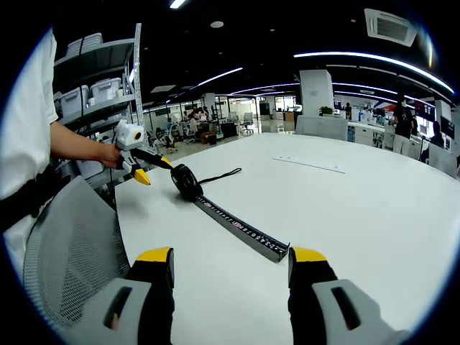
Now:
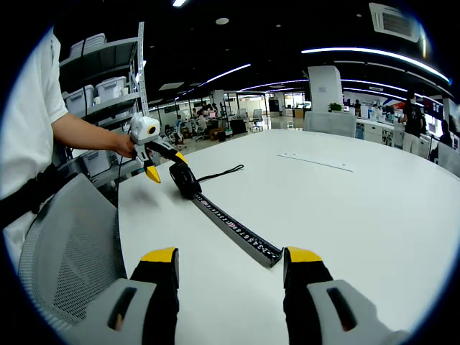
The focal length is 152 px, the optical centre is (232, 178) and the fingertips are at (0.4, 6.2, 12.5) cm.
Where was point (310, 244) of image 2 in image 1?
[312, 244]
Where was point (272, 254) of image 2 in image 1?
[279, 249]
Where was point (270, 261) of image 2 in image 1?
[278, 256]
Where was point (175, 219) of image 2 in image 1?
[178, 221]
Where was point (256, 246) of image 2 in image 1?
[264, 242]
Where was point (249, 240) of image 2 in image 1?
[256, 238]
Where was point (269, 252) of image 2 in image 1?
[277, 248]
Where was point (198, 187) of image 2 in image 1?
[199, 190]
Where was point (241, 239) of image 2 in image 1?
[249, 237]
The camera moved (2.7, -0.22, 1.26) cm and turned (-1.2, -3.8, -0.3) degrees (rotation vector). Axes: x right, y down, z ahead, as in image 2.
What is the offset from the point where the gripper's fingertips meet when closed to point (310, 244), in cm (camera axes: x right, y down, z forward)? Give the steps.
Same point in image 1: (312, 244)
Lens distortion: too large to triangulate
Estimated depth ≈ 19.2 cm
Right of the camera ≈ 11.7 cm
Down from the camera ≈ 9.9 cm
Offset = (right, down, depth) - fingertips = (11.7, 9.9, 19.2) - (0.4, 6.2, 12.5) = (11.3, 3.7, 6.7) cm
Between the fingers? no
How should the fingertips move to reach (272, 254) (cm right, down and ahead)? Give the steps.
Same point in image 1: (279, 249)
Lens distortion: too large to triangulate
Estimated depth ≈ 17.7 cm
Right of the camera ≈ 5.2 cm
Down from the camera ≈ 10.0 cm
Offset = (right, down, depth) - fingertips = (5.2, 10.0, 17.7) - (0.4, 6.2, 12.5) = (4.8, 3.8, 5.2) cm
Between the fingers? no
